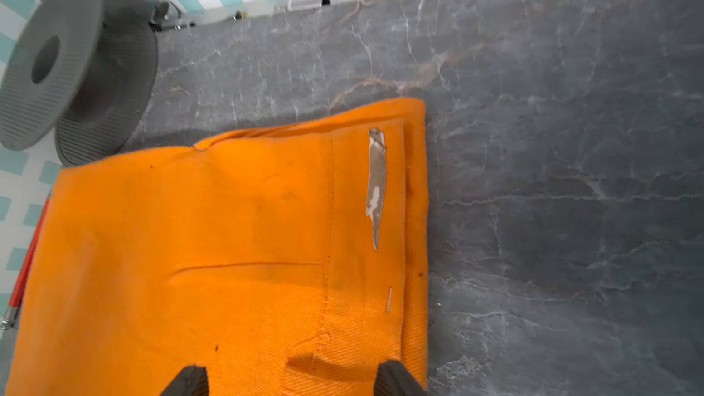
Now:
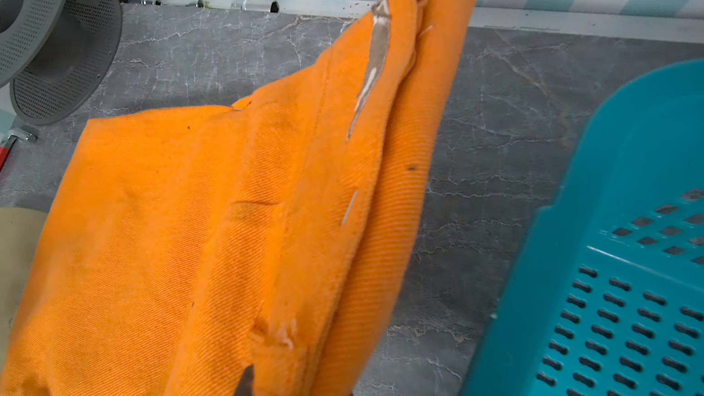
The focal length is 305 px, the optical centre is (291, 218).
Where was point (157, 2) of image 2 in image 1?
[192, 24]
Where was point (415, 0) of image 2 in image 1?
moved
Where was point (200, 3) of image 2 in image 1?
[238, 15]
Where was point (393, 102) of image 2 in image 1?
moved
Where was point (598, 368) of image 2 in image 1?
out of view
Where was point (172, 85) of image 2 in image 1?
[217, 108]
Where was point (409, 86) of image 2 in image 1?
moved
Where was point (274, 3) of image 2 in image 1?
out of view
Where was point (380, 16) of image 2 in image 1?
moved
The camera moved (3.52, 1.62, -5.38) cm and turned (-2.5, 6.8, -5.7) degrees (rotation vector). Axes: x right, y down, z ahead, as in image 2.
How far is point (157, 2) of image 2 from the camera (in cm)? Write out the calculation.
Same point in image 1: (192, 24)
Lens distortion: small, but non-square pixels can throw off triangulation
Depth ≈ 38.6 cm
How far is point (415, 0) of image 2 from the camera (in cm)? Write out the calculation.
Same point in image 1: it moved, so can't triangulate
Depth ≈ 10.1 cm
